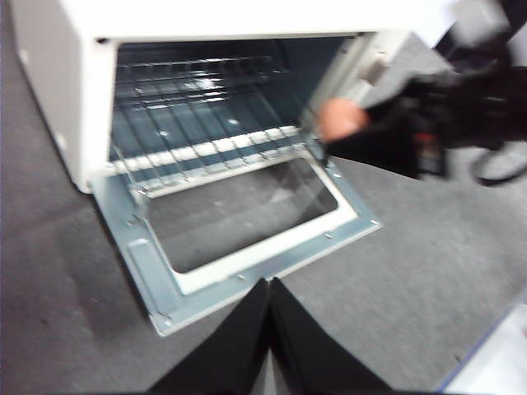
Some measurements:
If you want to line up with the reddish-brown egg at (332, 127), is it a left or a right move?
From what I can see, right.

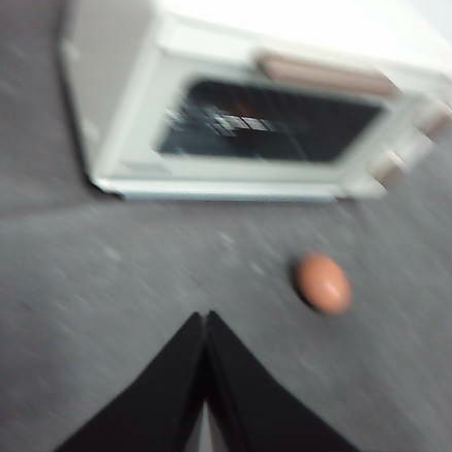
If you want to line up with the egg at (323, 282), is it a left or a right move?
From what I can see, right.

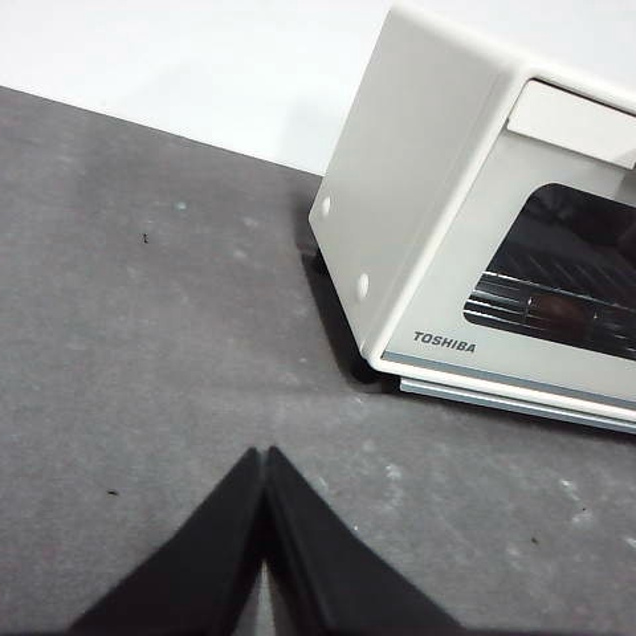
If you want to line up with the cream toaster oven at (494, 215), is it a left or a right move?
From what I can see, right.

